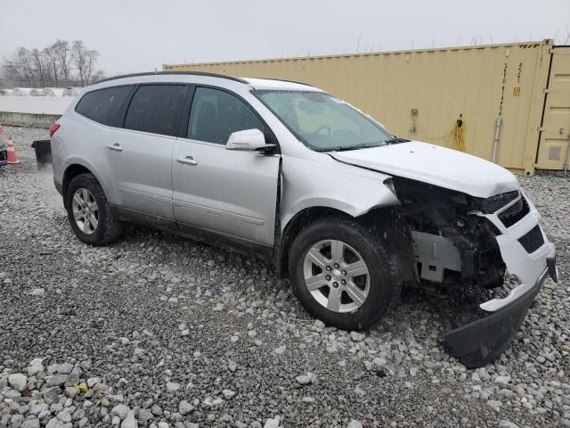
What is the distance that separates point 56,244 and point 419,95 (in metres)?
8.23

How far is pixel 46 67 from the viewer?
4034 cm

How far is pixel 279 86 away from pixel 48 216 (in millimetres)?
3783

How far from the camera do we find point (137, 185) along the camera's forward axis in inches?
164

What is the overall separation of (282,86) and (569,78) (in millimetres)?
7803

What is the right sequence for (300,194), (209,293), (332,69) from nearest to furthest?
(300,194) < (209,293) < (332,69)

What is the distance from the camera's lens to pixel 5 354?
278cm

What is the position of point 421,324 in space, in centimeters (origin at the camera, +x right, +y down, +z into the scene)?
(103, 83, 337)

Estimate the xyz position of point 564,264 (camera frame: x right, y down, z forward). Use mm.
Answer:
(2822, 509, 4516)

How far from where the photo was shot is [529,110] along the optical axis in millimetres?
9281

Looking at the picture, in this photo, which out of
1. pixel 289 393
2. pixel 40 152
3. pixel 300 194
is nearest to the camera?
pixel 289 393

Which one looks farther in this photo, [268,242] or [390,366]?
[268,242]

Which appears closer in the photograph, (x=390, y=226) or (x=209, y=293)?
(x=390, y=226)

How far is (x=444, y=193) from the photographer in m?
3.04

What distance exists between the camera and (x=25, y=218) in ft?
18.9

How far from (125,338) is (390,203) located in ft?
6.54

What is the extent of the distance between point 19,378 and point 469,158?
338 cm

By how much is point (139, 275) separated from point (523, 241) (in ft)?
10.3

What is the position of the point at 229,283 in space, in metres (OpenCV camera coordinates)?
(-0.50, 0.62, 4.00)

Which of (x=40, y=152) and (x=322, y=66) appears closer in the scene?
(x=40, y=152)

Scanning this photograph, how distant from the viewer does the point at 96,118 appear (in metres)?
4.59

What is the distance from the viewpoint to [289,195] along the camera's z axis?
3.25 meters

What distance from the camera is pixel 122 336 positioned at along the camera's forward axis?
3.07m
